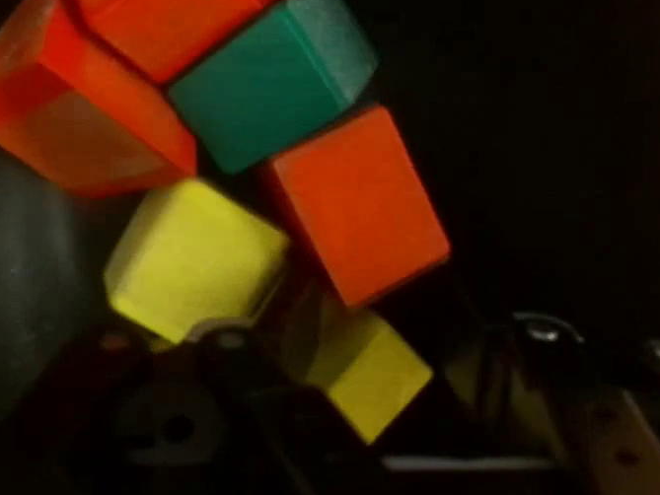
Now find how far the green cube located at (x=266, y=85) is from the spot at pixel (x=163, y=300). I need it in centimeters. 4.8 centimeters.
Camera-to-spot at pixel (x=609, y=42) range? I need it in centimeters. 14.4 centimeters.
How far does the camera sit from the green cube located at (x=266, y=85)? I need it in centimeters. 13.6 centimeters.
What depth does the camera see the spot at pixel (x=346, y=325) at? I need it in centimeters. 15.7 centimeters.
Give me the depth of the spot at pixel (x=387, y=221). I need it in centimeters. 14.9 centimeters.
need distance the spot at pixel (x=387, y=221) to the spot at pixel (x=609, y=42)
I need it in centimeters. 5.4 centimeters.
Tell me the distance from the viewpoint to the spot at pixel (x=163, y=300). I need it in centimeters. 14.6 centimeters.
